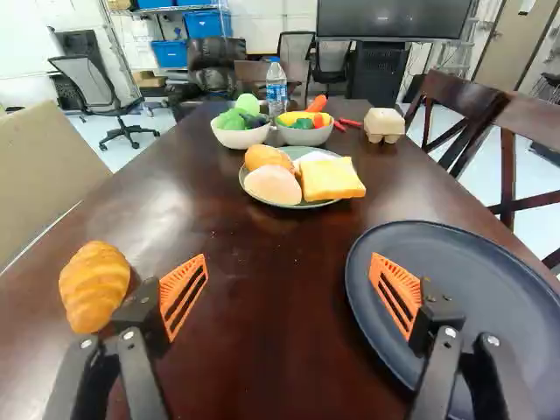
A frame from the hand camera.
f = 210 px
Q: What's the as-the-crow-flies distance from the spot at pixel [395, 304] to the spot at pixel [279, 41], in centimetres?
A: They're about 304.6 centimetres apart.
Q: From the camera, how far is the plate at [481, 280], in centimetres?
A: The camera is 27.1 centimetres from the plate at [481, 280].
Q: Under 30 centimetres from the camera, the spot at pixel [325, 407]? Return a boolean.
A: True
